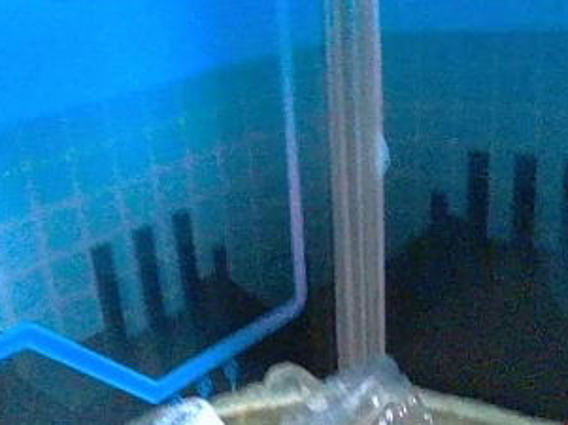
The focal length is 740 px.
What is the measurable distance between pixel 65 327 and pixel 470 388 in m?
0.450

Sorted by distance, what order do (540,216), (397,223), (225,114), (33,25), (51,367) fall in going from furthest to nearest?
1. (397,223)
2. (540,216)
3. (225,114)
4. (51,367)
5. (33,25)

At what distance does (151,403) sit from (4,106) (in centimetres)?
28.3

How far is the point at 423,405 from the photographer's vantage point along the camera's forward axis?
32.5 cm

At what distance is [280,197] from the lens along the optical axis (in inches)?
27.94

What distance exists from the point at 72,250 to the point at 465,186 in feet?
1.247

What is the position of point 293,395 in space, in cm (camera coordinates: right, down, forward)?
(0.4, 9.0, 35.7)

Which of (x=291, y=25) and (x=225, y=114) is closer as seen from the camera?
(x=225, y=114)

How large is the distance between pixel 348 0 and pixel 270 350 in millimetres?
342

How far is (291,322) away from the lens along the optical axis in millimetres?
758

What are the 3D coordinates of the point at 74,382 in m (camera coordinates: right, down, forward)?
(-0.161, 0.130, 0.543)

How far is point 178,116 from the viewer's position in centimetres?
59.2

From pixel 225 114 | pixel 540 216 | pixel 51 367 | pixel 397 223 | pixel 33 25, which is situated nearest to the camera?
pixel 33 25

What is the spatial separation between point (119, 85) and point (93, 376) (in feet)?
0.737

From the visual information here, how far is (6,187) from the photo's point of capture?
0.477 meters

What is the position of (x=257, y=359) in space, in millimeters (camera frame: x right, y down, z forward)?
(-27, 146, 722)

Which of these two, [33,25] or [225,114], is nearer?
[33,25]

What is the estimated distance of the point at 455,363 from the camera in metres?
0.787

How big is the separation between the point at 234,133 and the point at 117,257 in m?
0.159

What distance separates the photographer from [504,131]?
2.236 feet

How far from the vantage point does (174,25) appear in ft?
1.888

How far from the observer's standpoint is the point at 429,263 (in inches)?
30.27
